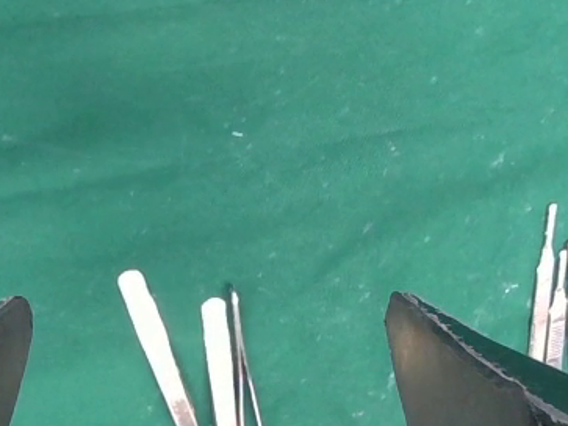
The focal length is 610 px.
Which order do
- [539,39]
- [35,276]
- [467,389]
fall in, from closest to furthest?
[467,389] → [35,276] → [539,39]

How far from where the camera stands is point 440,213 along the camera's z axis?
27.5 cm

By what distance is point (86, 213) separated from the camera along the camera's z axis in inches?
8.95

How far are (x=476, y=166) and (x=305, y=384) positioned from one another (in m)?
0.126

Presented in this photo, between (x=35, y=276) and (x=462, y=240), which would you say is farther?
(x=462, y=240)

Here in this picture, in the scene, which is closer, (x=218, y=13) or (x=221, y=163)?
(x=218, y=13)

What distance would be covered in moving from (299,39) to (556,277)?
18.3 centimetres

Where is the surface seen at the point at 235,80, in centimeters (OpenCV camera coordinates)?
(-1.8, -4.9, 22.5)

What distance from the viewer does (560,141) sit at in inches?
10.96

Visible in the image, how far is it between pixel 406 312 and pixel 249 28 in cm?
12.8

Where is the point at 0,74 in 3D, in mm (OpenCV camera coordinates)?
(-96, -47, 199)

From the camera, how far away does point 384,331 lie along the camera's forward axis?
0.959 feet

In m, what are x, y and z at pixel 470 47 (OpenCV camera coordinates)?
(0.074, -0.066, 0.247)

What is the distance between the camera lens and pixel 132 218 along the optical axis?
9.19 inches

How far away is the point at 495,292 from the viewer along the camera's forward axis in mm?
304

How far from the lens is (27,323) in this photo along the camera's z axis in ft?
0.473

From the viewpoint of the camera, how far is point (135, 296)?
0.247 metres

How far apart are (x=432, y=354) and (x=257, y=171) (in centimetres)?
13.6

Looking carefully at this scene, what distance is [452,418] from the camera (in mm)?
107

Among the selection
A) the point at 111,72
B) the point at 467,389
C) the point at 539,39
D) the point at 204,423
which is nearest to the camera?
the point at 467,389

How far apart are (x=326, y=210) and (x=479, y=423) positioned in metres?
0.164

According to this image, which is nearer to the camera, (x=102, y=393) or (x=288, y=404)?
(x=102, y=393)

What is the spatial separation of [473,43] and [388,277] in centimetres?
10.7
